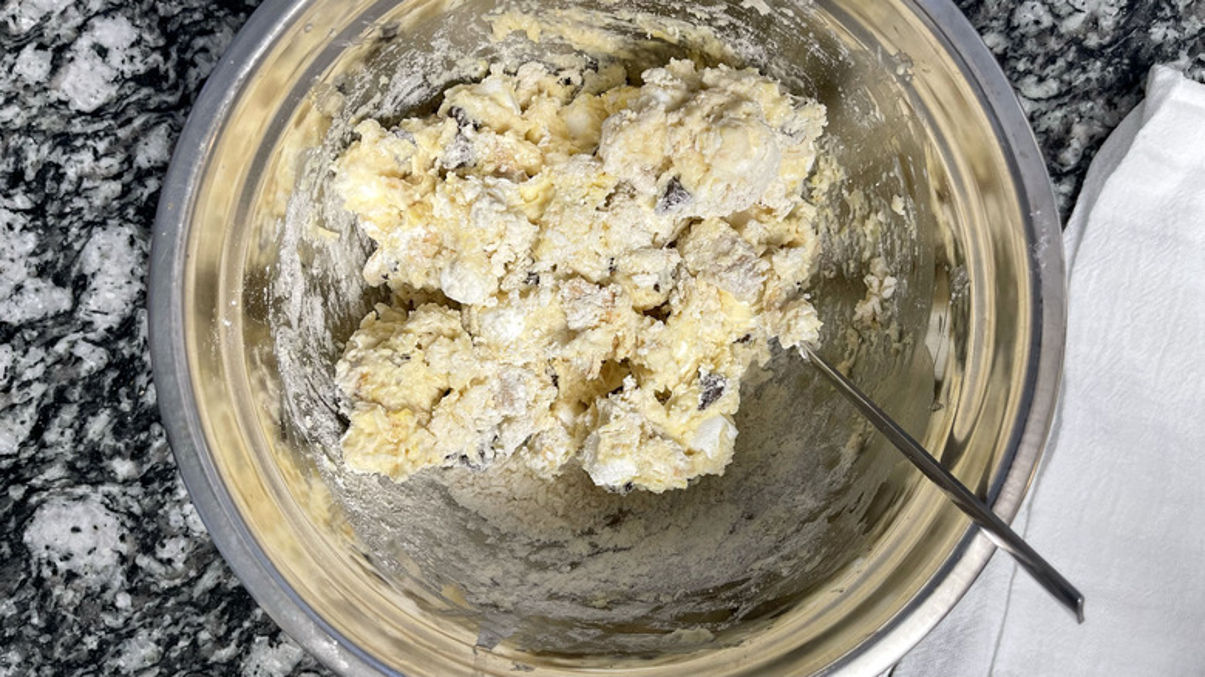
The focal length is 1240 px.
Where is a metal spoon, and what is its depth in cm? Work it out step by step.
Position in the image: (958, 492)
Opposite edges: (804, 350), (1082, 612)
Size in pixels = √((1082 − 804)² + (612 − 350)²) = 382 px
Real size ≈ 11.0 cm
Depth = focal length × real size / size in pixels = 1240 × 11.0 / 382 = 35.7 cm
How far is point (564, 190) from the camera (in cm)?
41.7
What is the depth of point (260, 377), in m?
0.41
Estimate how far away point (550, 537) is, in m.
0.45
